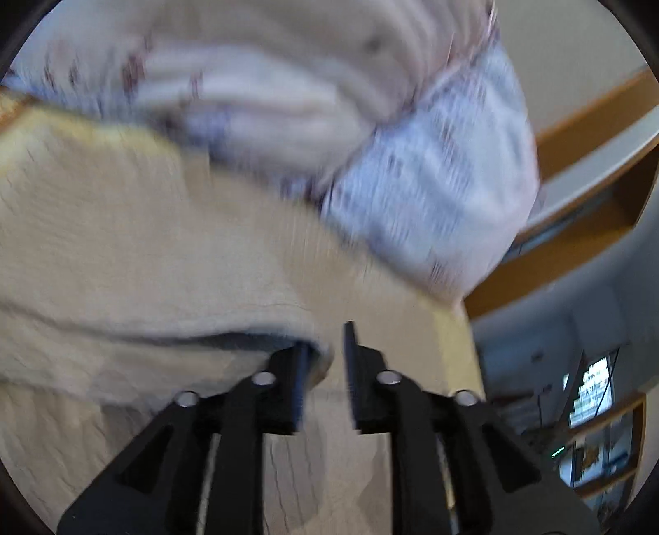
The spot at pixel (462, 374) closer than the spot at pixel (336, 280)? No.
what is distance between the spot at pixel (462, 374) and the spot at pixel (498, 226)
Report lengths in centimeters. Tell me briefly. Just about 30.1 cm.
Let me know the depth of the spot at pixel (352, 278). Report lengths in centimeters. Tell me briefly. Around 27.6 cm.
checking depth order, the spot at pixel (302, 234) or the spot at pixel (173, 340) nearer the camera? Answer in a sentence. That would be the spot at pixel (173, 340).
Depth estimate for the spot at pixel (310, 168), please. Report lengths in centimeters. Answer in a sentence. I'd say 22.7 cm.
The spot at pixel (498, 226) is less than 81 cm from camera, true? Yes.
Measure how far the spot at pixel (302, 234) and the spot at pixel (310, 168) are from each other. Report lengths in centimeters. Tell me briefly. About 6.5 cm apart.
